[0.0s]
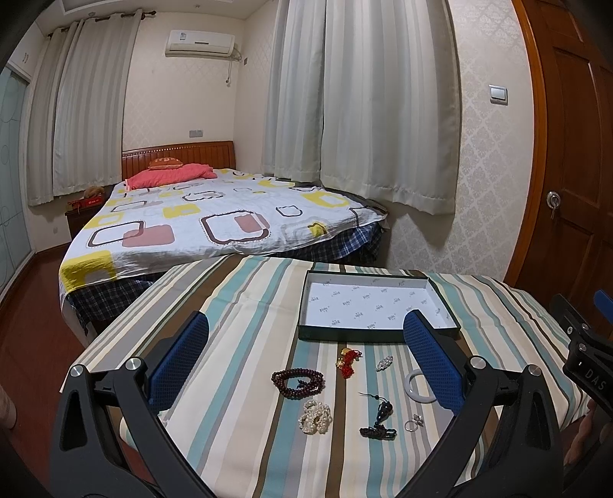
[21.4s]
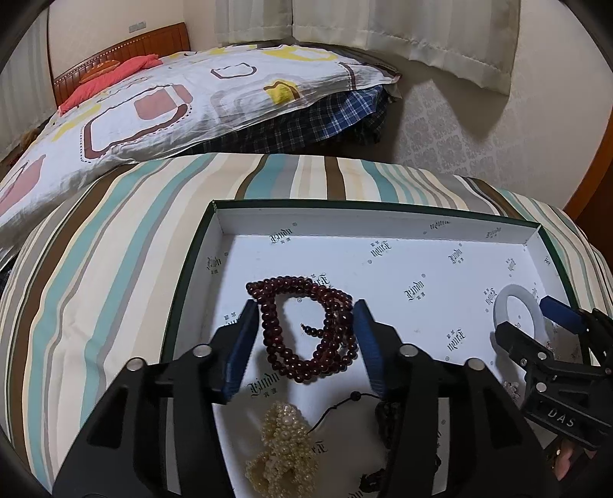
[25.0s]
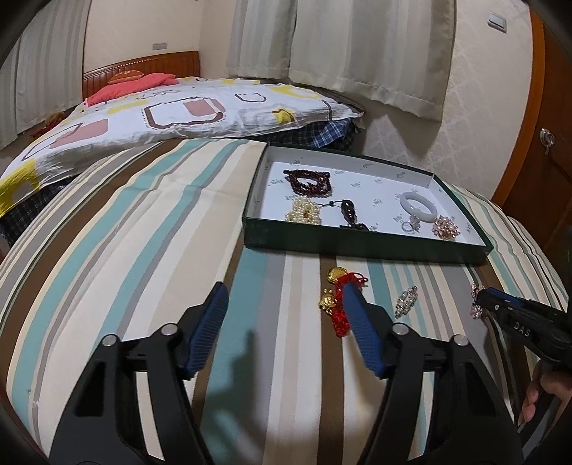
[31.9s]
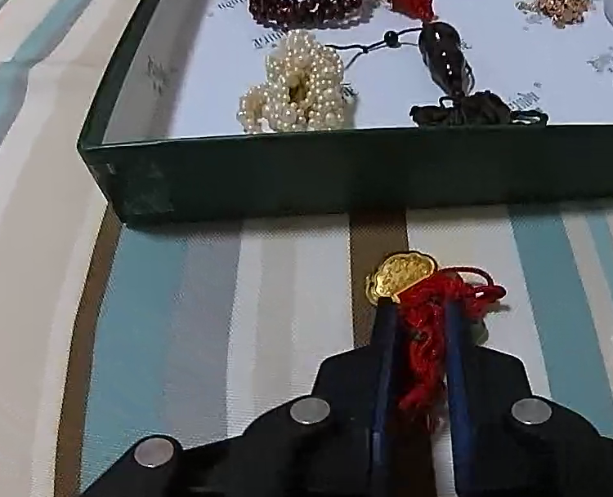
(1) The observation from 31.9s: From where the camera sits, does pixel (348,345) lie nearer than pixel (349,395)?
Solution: no
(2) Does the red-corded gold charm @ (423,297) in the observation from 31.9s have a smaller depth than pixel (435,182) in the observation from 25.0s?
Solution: yes
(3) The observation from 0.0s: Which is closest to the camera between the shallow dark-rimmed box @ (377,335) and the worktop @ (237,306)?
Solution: shallow dark-rimmed box
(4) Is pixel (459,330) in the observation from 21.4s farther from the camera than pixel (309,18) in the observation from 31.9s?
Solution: no
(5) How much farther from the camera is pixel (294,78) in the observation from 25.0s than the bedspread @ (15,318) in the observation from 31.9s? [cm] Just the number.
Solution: 89.9
